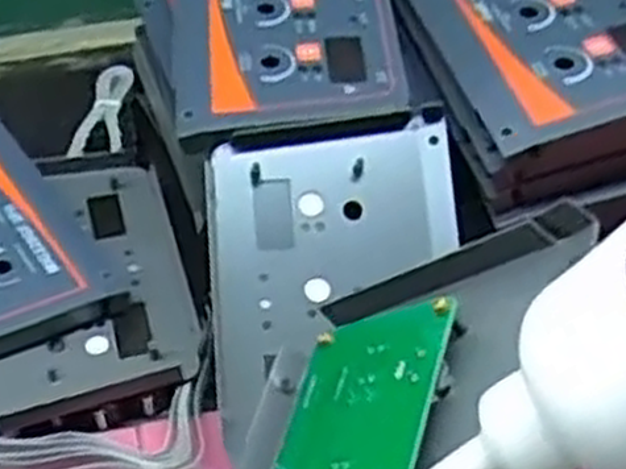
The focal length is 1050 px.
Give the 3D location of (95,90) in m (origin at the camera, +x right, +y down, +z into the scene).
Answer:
(-0.151, -0.100, 0.725)

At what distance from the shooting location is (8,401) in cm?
52.7

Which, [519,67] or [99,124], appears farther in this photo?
[99,124]

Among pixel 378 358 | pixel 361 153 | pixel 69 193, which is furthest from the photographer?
pixel 69 193

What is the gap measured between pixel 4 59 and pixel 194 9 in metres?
0.215

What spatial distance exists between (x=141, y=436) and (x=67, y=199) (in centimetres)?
17.2

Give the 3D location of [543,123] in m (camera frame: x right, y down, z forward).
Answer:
(0.115, -0.055, 0.542)

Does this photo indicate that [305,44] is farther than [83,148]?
No

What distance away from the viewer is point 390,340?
364 millimetres

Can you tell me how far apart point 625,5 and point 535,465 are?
0.403 m

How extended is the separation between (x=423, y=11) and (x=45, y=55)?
0.311m

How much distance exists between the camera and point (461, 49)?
58.9 cm

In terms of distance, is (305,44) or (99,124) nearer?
(305,44)

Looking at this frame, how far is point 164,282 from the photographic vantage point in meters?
0.587

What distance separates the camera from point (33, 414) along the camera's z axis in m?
0.534

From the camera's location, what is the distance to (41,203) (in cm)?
61.7

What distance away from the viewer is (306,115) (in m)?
0.567

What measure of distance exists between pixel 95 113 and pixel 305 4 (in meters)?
0.173

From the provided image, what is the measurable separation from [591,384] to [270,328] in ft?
0.994

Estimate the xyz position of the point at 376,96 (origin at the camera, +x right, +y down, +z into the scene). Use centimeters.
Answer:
(3.3, -7.3, 57.2)

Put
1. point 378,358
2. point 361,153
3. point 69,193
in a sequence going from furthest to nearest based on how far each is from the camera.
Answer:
point 69,193, point 361,153, point 378,358

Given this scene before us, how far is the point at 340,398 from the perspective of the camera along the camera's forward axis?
1.187 feet

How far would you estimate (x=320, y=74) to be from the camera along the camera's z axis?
0.584 meters
